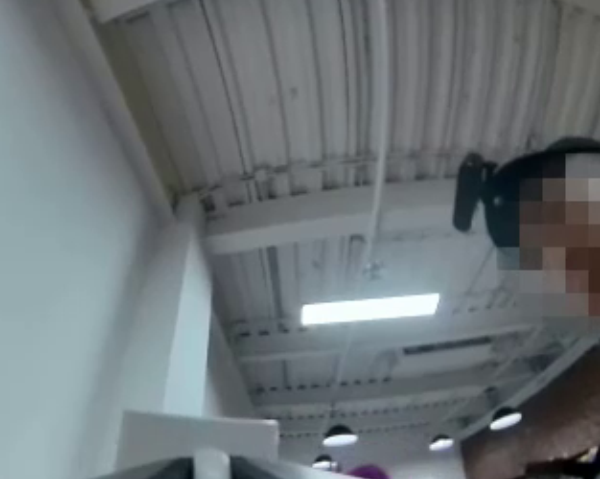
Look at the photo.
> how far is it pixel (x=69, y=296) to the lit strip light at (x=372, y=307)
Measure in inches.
Straight line: 82.2 inches.
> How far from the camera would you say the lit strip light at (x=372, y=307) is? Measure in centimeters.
About 231.4 centimeters.
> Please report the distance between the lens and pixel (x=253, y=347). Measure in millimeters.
The camera is 3286 millimeters from pixel (x=253, y=347).
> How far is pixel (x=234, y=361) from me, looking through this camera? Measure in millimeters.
Close to 3088 millimeters.
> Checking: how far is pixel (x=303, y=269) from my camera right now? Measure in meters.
Depth: 2.779 meters.
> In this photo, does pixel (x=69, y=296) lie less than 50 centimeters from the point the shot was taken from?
No.
